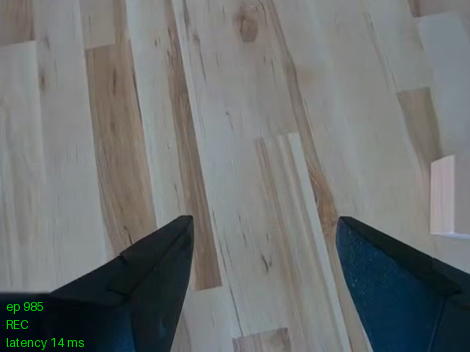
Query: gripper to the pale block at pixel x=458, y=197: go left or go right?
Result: right
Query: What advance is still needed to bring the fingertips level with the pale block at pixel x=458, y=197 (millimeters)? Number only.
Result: 118
